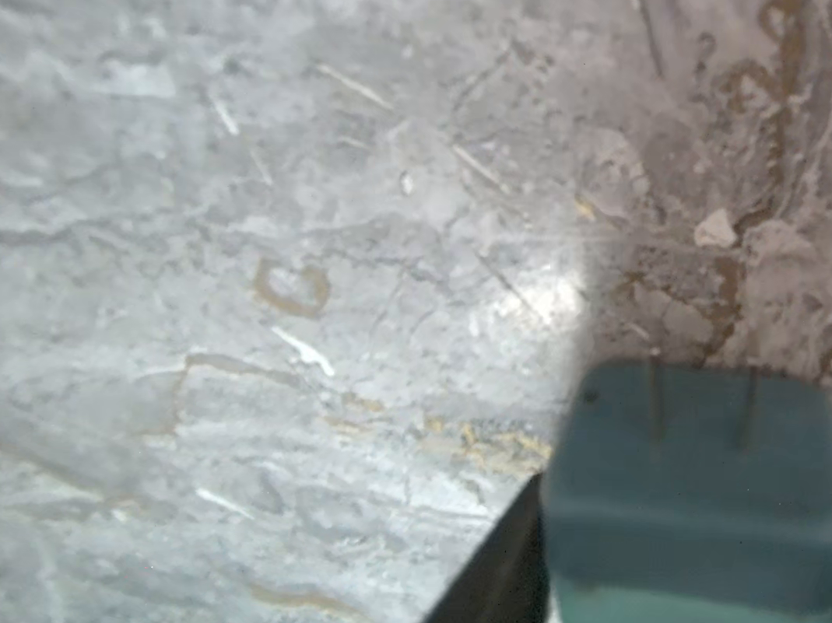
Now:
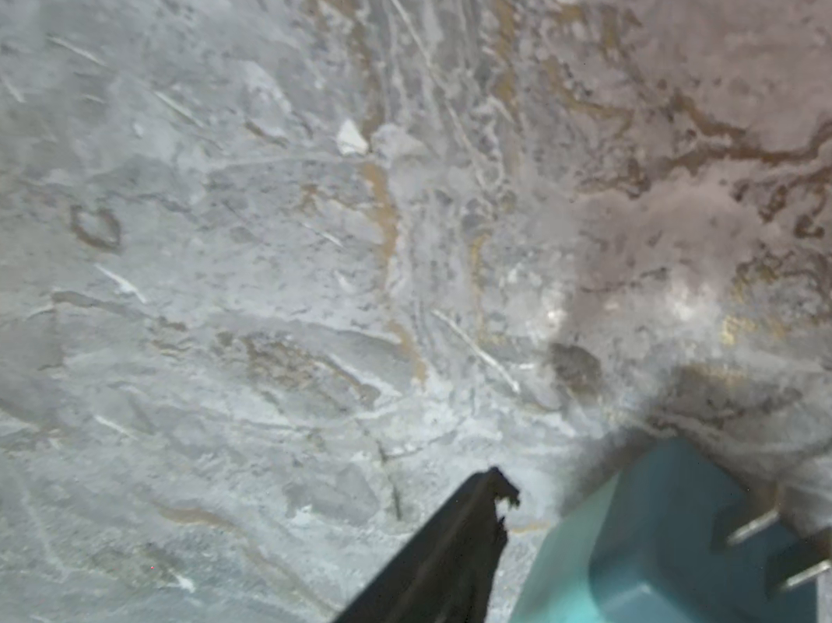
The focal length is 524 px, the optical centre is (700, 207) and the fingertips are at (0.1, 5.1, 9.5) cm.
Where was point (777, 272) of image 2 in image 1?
out of view
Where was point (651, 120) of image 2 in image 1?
out of view
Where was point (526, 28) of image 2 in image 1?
out of view
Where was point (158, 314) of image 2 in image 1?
[346, 389]
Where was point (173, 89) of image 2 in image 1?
[483, 146]
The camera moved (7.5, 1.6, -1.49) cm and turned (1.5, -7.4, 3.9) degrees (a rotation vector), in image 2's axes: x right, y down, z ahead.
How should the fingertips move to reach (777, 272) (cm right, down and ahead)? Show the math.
Match in image 1: out of view, so can't triangulate
Estimated depth ≈ 8.6 cm
Right of the camera = (x - centre x) × depth / focal length = (777 - 700) × 8.6 / 524 = 1.3 cm
Down from the camera = (y - centre y) × depth / focal length = (272 - 207) × 8.6 / 524 = 1.1 cm
Offset = (right, down, depth) - fingertips = (1.3, 1.1, 8.6) - (0.1, 5.1, 9.5) = (1.2, -4.0, -0.9) cm
Is that point where the fingertips would close? no
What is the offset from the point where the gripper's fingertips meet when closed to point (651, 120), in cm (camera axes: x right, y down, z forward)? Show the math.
Match in image 1: out of view, so can't triangulate
Estimated depth ≈ 8.0 cm
Right of the camera = (x - centre x) × depth / focal length = (651 - 700) × 8.0 / 524 = -0.7 cm
Down from the camera = (y - centre y) × depth / focal length = (120 - 207) × 8.0 / 524 = -1.3 cm
Offset = (right, down, depth) - fingertips = (-0.7, -1.3, 8.0) - (0.1, 5.1, 9.5) = (-0.8, -6.4, -1.5) cm
Is that point where the fingertips would close? no
